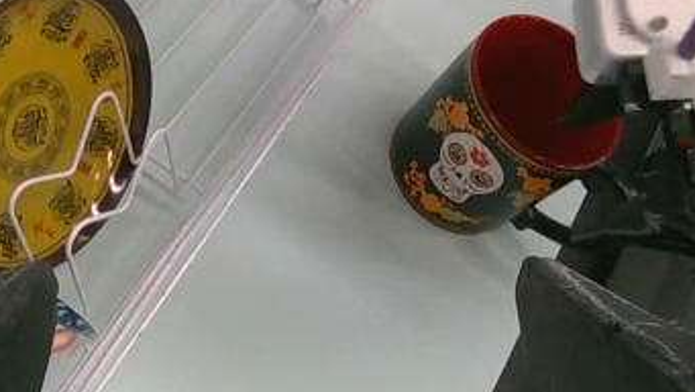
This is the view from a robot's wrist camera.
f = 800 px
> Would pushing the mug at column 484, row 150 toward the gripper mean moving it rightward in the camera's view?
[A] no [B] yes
A
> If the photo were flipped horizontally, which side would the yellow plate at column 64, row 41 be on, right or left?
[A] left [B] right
B
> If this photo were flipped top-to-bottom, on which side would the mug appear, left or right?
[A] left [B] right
B
